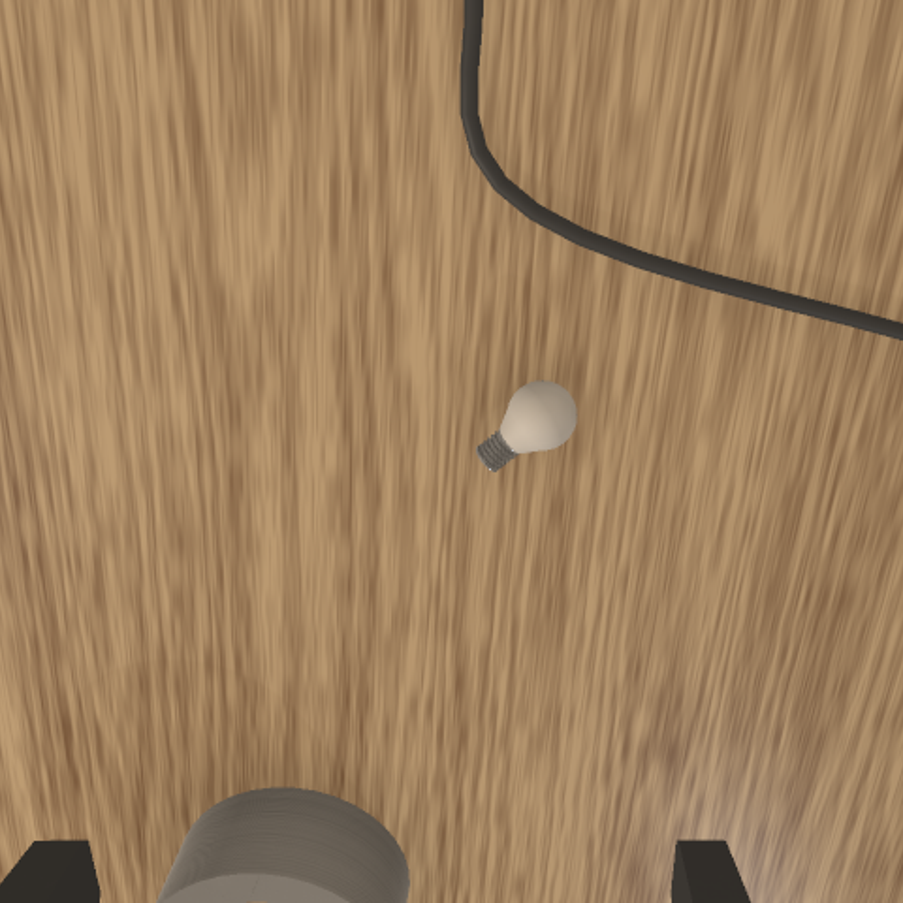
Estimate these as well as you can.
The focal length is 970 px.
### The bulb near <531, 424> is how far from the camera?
approx. 13.2 in

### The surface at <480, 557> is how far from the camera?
approx. 15.1 in

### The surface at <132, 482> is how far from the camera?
approx. 14.7 in

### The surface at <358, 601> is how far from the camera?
approx. 15.5 in

